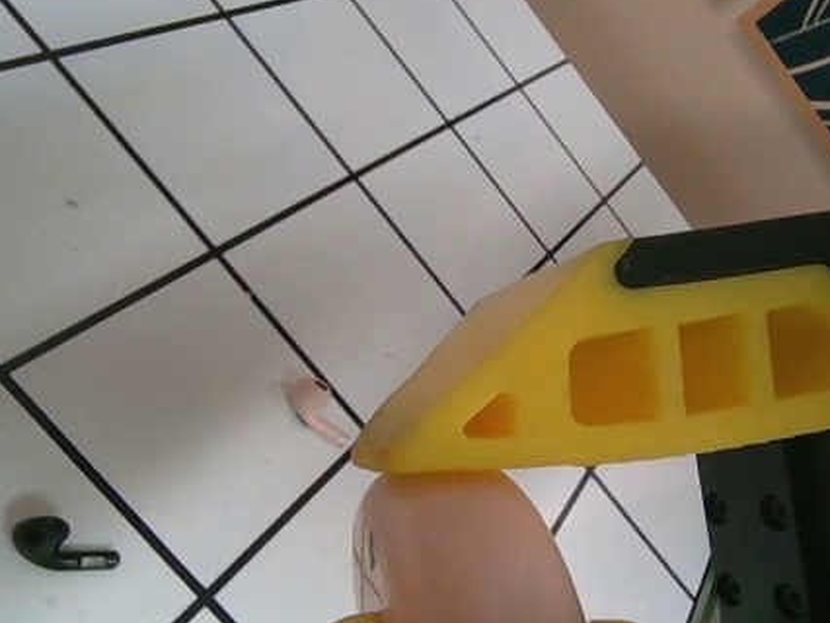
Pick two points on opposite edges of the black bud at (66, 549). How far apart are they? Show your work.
Real span ≈ 1.6 cm
Opposite edges: (66, 522), (66, 571)
Apparent span = 571 - 522 = 49 px
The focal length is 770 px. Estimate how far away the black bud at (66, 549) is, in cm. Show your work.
Distance = focal length * real span / apparent span = 770 * 1.6 / 49 = 25.1 cm
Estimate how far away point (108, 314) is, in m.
0.280
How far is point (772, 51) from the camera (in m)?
0.600
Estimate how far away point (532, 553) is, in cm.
8.1
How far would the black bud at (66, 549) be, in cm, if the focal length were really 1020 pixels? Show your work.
Distance = focal length * real span / apparent span = 1020 * 1.6 / 49 = 33.3 cm
